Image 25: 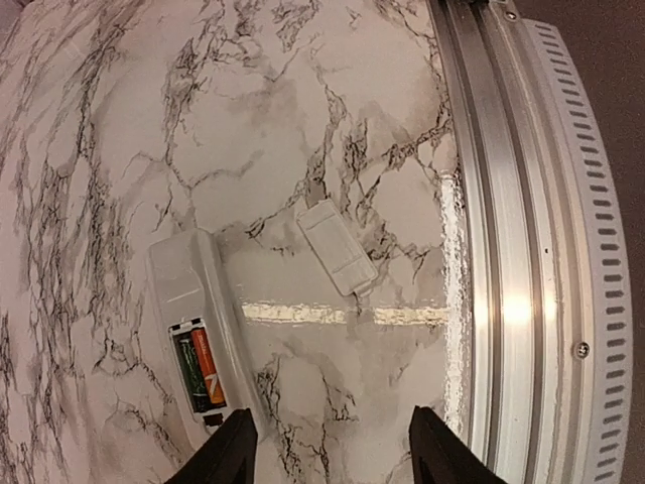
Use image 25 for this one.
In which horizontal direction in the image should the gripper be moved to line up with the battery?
Left.
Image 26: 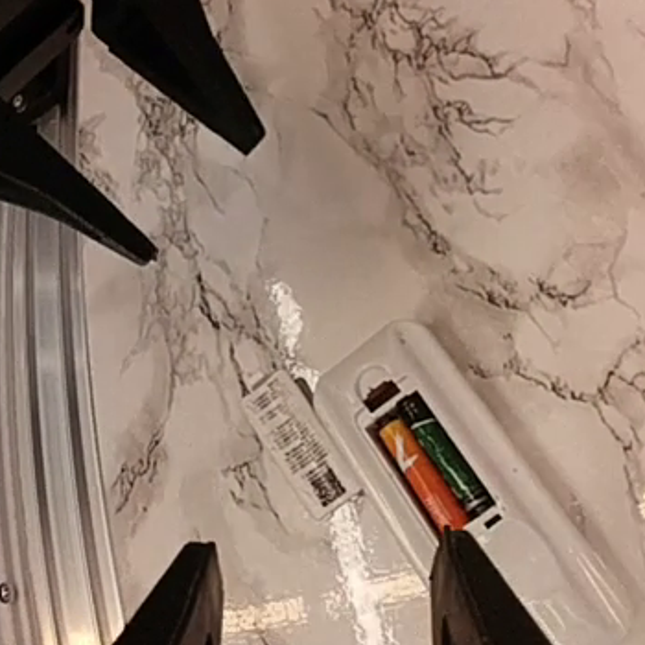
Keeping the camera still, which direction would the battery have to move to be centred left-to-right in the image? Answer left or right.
Left.
